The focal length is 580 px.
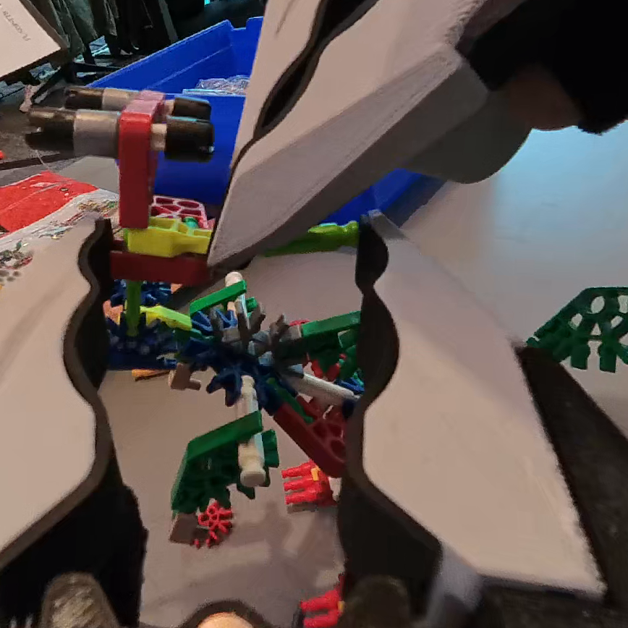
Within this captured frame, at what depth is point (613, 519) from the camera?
7.3cm

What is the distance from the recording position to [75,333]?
9.0cm

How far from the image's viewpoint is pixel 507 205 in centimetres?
41.6

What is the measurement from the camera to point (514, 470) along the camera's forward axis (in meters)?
0.077

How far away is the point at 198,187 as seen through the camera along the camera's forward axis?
1.578 ft

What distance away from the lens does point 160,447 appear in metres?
0.288

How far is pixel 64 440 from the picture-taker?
0.073 metres

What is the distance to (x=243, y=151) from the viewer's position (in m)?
0.117
